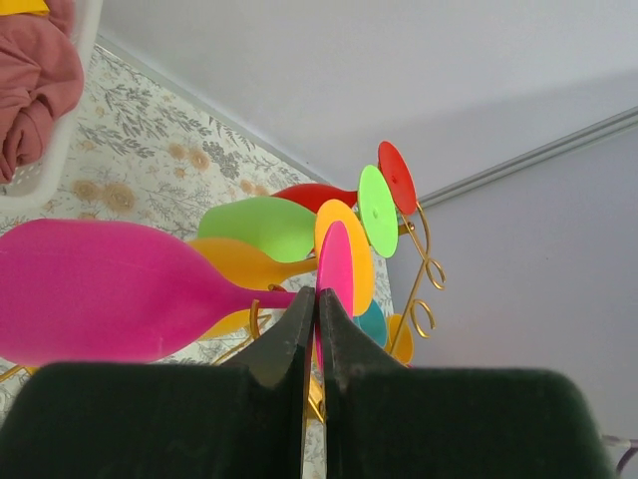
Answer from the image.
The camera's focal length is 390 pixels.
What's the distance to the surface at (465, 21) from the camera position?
Around 61.5 cm.

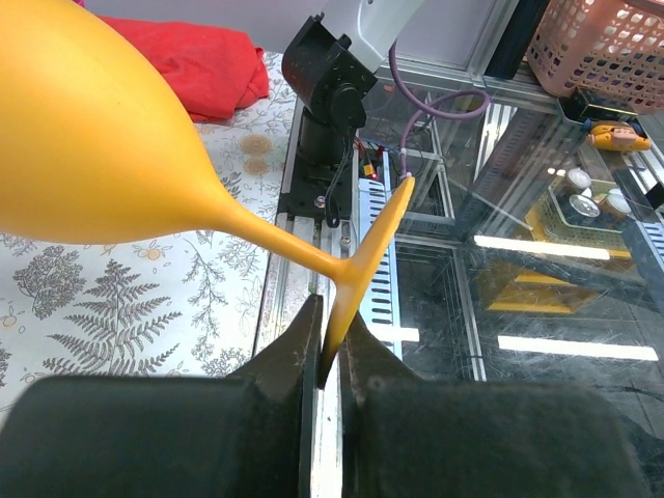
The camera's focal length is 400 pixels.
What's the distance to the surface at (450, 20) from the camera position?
Around 65.6 cm.

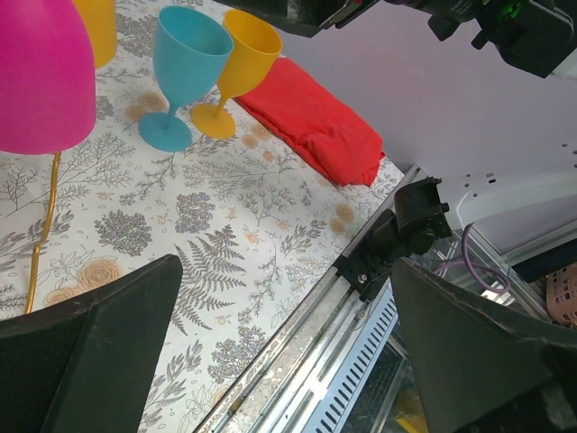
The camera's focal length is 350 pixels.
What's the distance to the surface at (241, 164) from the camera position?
Around 54.9 cm.

